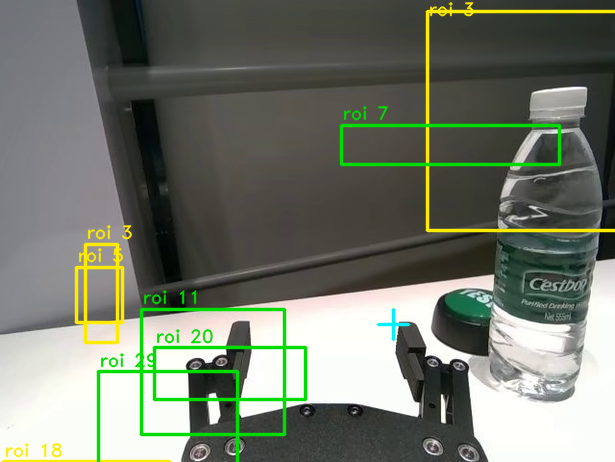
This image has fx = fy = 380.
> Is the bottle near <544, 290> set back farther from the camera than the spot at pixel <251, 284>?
no
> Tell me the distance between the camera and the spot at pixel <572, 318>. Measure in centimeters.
25.4
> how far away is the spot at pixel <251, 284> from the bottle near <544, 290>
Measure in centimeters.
72.6
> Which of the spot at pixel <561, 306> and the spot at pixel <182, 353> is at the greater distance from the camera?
spot at pixel <182, 353>
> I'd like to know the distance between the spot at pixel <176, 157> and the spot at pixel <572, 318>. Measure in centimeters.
75.1
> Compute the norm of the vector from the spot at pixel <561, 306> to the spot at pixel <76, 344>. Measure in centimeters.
46.3
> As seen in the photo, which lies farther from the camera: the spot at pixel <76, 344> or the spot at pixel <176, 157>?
spot at pixel <176, 157>
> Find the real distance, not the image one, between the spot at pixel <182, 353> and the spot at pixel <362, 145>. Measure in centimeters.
66.2
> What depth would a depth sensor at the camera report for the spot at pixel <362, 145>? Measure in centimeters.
89.6
